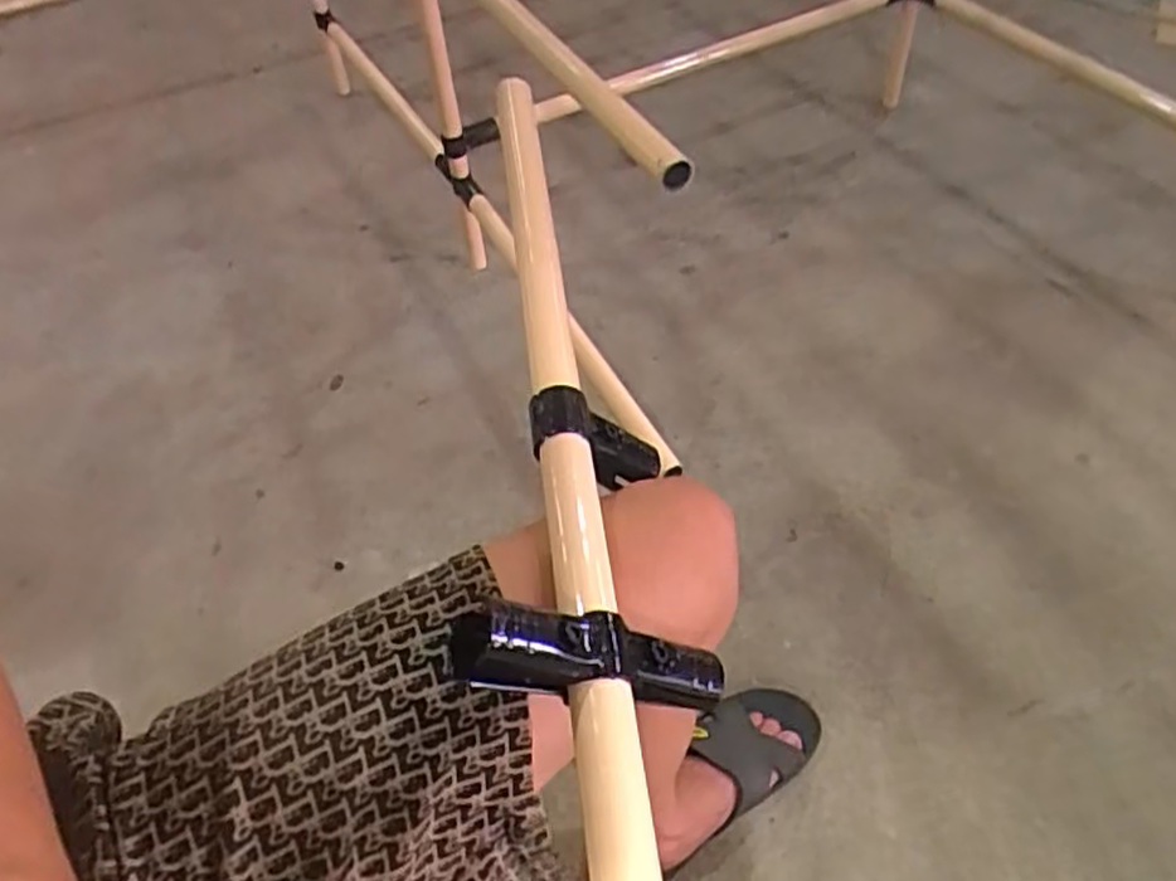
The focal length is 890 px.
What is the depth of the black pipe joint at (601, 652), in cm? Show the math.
Edges: (447, 639), (723, 668)
Physical size ≈ 12.5 cm
Apparent size = √((723 − 447)² + (668 − 639)²) = 278 px
Depth = focal length × physical size / apparent size = 890 × 12.5 / 278 = 40.0 cm
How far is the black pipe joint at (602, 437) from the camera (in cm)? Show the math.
Edges: (528, 411), (660, 468)
Physical size ≈ 7.7 cm
Apparent size = √((660 − 528)² + (468 − 411)²) = 144 px
Depth = focal length × physical size / apparent size = 890 × 7.7 / 144 = 47.6 cm
